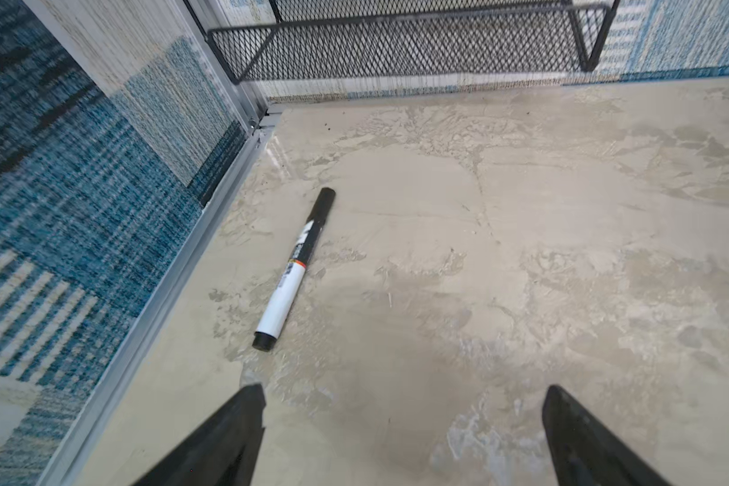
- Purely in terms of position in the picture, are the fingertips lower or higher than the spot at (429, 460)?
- higher
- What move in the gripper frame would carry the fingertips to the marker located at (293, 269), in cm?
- 8.3 cm to the left / 4.6 cm down / 14.2 cm forward
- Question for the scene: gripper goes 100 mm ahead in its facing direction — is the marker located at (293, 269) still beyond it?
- yep
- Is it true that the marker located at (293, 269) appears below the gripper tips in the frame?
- nope
